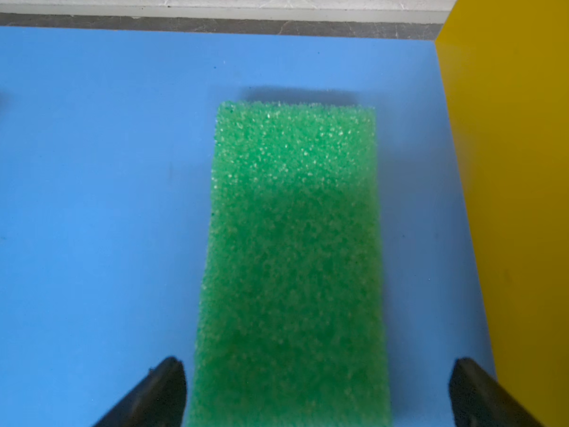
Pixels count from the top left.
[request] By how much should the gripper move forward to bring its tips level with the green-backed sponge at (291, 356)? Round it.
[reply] 1 centimeter
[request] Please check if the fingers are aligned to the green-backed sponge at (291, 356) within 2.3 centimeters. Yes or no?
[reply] yes
